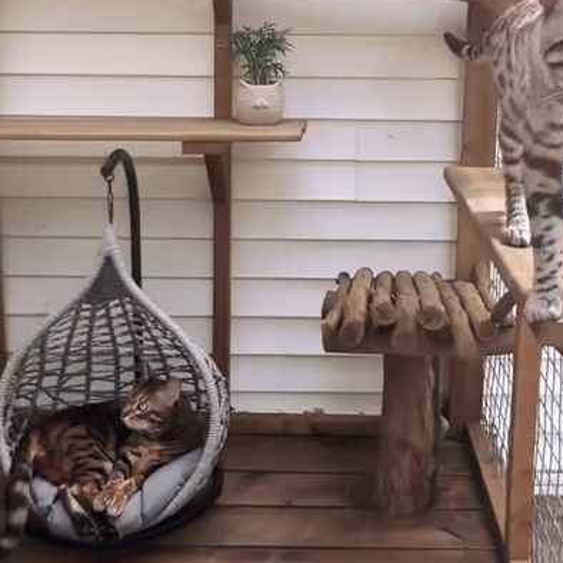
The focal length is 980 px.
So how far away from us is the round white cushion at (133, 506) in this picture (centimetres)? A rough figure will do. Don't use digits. One hundred ninety-four centimetres
